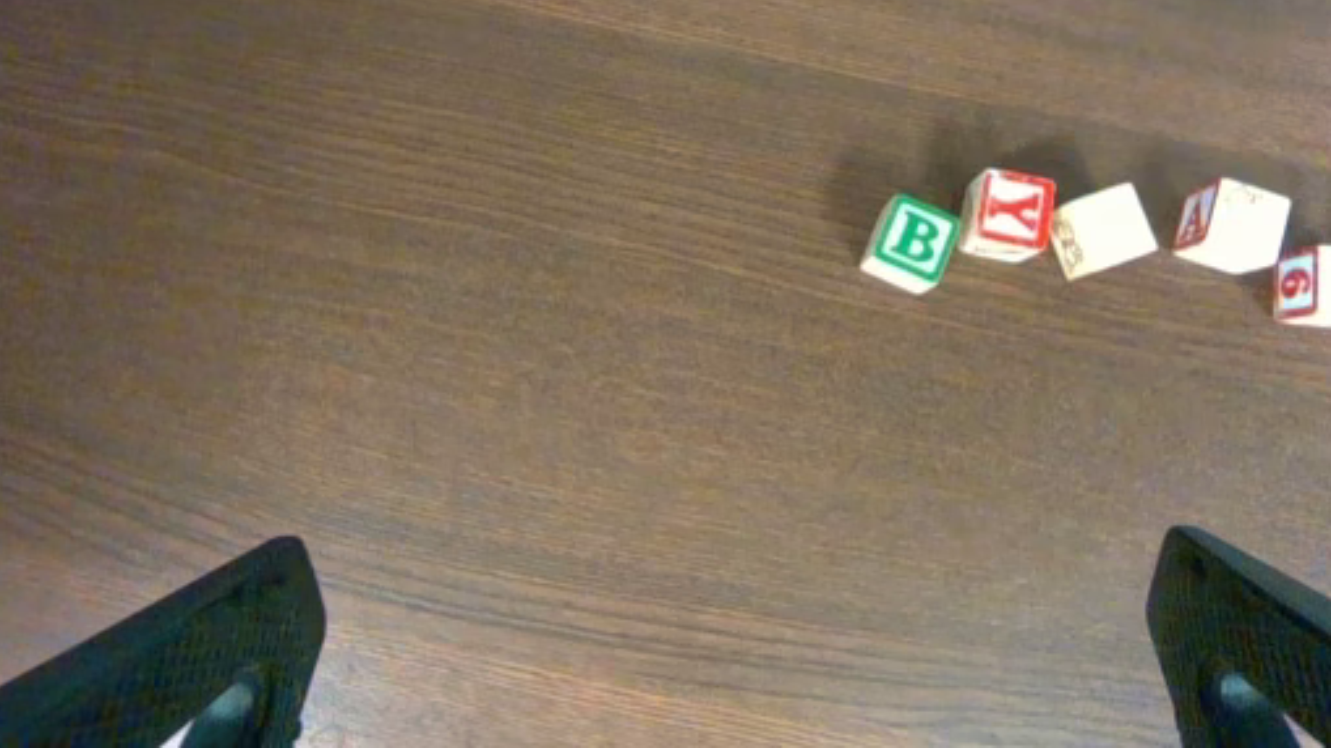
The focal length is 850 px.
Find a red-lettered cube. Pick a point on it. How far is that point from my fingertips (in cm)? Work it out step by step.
Where the fingertips would meet: pixel (733, 580), depth: about 9.5 cm
Red-lettered cube: pixel (1005, 202), depth: about 35.2 cm
Ahead = object depth - fingertip depth = 35.2 - 9.5 = 25.7 cm
Right of the fingertips: about 11.0 cm
Down from the fingertips: about -6.6 cm
Total distance = sqrt(ahead^2 + right^2 + down^2) = sqrt(25.7^2 + 11.0^2 + (-6.6)^2) = 28.7 cm
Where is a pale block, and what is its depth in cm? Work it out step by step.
Pixel: (1102, 234)
Edge pixels: (1088, 198), (1112, 264)
Apparent span = sqrt((1112 - 1088)^2 + (264 - 198)^2) = 70 px
Actual span: about 2.9 cm
Depth = focal length * actual span / apparent span = 850 * 2.9 / 70 = 35.2 cm
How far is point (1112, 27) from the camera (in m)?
0.397
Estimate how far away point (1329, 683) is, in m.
0.068
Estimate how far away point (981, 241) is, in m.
0.356
